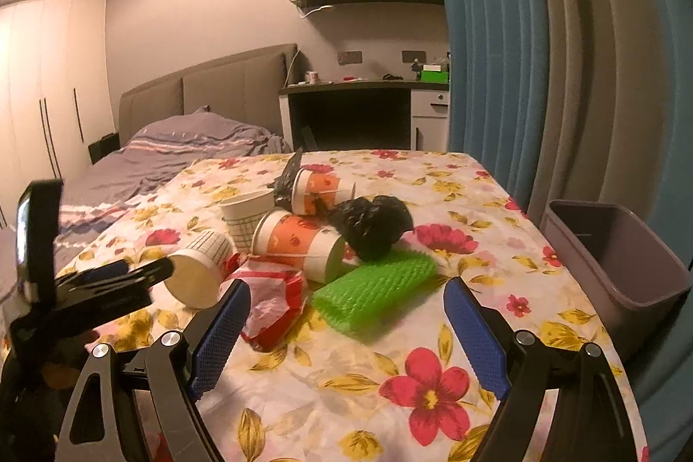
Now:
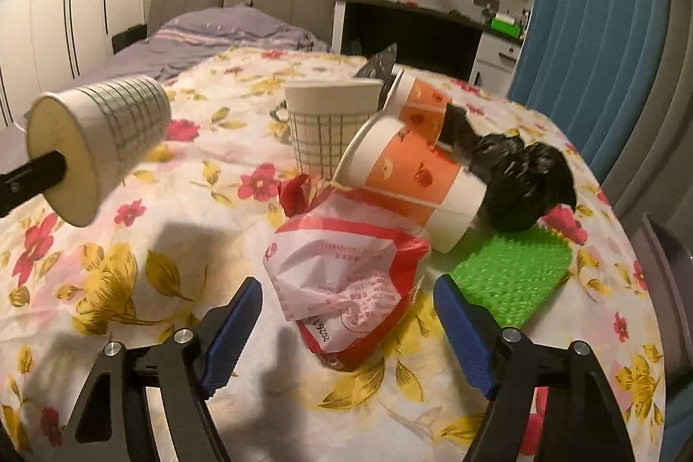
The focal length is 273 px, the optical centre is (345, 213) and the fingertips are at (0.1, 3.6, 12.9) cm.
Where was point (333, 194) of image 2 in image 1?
[247, 260]
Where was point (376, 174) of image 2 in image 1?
[270, 245]
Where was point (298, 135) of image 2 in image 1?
[232, 232]
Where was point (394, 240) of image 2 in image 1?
[284, 278]
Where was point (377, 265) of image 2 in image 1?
[276, 294]
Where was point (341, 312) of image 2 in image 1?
[251, 314]
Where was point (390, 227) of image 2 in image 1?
[279, 272]
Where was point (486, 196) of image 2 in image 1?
[340, 241]
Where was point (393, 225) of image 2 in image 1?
[282, 270]
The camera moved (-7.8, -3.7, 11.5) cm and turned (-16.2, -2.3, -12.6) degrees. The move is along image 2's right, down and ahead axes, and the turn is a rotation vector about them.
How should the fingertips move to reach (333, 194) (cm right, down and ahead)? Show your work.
In image 1: (247, 260)
Lens distortion: too large to triangulate
Estimated depth ≈ 14.2 cm
Right of the camera = (x - centre x) × depth / focal length = (333 - 345) × 14.2 / 273 = -0.6 cm
Down from the camera = (y - centre y) × depth / focal length = (194 - 213) × 14.2 / 273 = -1.0 cm
From the fingertips = (right, down, depth) - fingertips = (-0.6, -1.0, 14.2) - (0.1, 3.6, 12.9) = (-0.7, -4.6, 1.3) cm
Would closing now pinch that exact spot? no
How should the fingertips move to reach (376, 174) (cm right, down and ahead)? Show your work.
In image 1: (270, 245)
Lens distortion: small
With the camera's turn undone = (270, 245) rotated by (16.2, 2.3, 12.6) degrees = (284, 152)
Disparity in x = 284 - 376 = -92 px
Pixels from centre = 284 - 345 = -61 px
Depth = (focal length × move right - pixels from centre × move ahead) / disparity = (273 × (-7.8) - (-61) × 11.5) / (-92) = (-2129.4 - (-701.5)) / (-92) = -1427.9 / (-92) = 15.5 cm
Right of the camera = (x - centre x) × depth / focal length = (376 - 345) × 15.5 / 273 = 1.8 cm
Down from the camera = (y - centre y) × depth / focal length = (174 - 213) × 15.5 / 273 = -2.2 cm
From the fingertips = (right, down, depth) - fingertips = (1.8, -2.2, 15.5) - (0.1, 3.6, 12.9) = (1.7, -5.8, 2.6) cm
Would closing now pinch that exact spot? no
